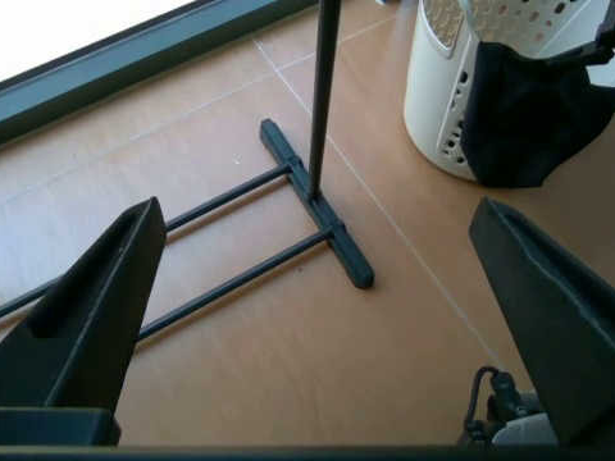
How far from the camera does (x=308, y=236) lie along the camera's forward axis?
792 mm

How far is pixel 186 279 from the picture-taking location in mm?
755

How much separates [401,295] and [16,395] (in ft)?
2.288

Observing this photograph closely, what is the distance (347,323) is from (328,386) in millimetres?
110

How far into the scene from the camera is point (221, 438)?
646 mm

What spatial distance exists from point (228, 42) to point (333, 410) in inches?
32.47

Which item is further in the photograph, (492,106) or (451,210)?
(451,210)

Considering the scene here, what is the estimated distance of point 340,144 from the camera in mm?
881

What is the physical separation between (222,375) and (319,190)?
1.212ft

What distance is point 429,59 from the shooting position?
2.167 ft

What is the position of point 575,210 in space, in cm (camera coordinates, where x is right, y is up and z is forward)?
(53.7, 4.0, 85.2)

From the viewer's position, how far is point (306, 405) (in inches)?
26.61

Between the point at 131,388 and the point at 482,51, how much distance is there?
2.376 ft

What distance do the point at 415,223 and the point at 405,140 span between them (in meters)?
0.192

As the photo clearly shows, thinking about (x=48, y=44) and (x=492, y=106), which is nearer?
(x=492, y=106)

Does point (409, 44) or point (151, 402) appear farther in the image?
point (409, 44)

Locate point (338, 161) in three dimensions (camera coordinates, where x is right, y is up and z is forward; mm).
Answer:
(64, 141, 864)

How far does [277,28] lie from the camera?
99.9 centimetres

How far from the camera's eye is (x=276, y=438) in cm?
64.9

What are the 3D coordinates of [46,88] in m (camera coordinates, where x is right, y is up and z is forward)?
(-0.546, 0.297, 0.845)

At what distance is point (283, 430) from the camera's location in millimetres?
659
